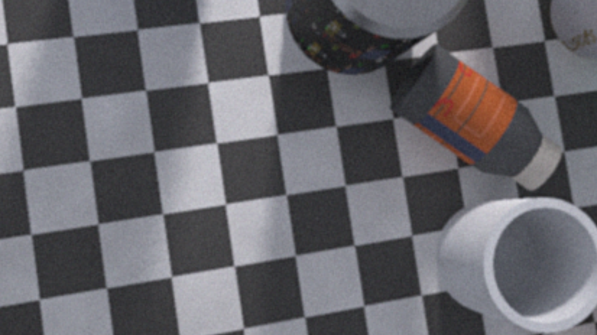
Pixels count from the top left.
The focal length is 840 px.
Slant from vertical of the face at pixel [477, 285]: 0°
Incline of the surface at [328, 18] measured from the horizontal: 90°
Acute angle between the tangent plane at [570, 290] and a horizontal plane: 90°
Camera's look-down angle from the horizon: 81°
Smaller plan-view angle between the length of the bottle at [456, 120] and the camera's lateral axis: 33°
